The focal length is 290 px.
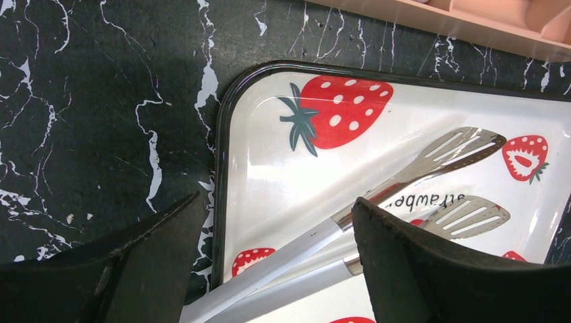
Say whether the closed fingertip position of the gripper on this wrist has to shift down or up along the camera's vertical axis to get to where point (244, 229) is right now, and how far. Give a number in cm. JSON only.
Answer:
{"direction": "down", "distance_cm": 3.2}

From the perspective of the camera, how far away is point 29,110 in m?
0.170

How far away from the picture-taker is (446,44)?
0.227 meters

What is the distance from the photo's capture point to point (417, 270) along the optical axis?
76mm

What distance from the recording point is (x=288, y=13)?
0.628 ft

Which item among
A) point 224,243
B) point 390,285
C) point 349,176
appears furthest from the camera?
point 349,176

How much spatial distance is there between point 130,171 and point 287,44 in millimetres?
137

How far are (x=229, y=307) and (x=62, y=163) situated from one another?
15.1 centimetres

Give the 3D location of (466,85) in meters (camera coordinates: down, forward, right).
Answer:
(-0.062, 0.223, 0.145)

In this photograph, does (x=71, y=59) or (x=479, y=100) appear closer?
(x=71, y=59)

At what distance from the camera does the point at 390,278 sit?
9.5 centimetres

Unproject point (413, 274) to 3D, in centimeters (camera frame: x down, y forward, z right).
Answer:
(3.0, 7.8, 3.6)

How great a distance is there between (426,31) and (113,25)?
21.6 cm

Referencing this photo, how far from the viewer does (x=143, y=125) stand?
188 mm

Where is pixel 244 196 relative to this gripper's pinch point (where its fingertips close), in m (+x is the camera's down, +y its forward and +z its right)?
(0.005, 0.067, -0.024)

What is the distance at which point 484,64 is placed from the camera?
0.241 meters

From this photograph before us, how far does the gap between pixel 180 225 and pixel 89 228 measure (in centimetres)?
12.5

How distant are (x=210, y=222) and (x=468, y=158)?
0.198 meters

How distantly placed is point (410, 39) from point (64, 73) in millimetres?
235

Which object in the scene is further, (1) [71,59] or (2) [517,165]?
(2) [517,165]

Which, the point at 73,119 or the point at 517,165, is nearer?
the point at 73,119

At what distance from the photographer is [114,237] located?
89 millimetres

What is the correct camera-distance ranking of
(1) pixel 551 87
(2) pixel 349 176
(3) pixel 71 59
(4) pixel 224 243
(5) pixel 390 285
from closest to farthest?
(5) pixel 390 285, (3) pixel 71 59, (4) pixel 224 243, (2) pixel 349 176, (1) pixel 551 87

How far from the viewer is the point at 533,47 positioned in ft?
0.719

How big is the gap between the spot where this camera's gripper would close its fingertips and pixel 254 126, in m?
0.072

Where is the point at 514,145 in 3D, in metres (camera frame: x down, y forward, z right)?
(-0.018, 0.271, 0.221)

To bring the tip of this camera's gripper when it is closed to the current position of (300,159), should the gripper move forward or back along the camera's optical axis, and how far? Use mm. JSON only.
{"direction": "forward", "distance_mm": 70}
